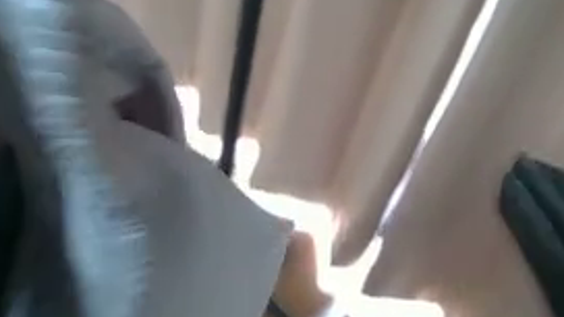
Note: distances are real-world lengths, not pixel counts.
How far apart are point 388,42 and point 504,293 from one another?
408 millimetres

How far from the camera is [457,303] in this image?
1.065 metres

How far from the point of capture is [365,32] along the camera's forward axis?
0.858m

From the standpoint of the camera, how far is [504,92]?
30.95 inches

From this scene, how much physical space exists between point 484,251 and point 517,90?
280mm

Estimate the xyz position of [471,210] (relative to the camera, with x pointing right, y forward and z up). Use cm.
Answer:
(24.7, 91.7, -7.0)

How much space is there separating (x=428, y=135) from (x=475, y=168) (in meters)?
0.072

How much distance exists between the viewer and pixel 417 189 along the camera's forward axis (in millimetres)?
976

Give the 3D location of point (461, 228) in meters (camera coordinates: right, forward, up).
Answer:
(0.244, 0.955, -0.099)

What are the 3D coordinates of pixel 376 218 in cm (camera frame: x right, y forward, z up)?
(14.4, 106.7, -9.5)

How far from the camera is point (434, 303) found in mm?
1103

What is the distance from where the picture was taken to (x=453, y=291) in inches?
41.55

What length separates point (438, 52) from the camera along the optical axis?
792mm

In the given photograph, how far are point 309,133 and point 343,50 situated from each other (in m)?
0.191

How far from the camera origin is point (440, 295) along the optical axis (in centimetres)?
107.9

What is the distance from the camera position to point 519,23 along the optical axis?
0.726 m
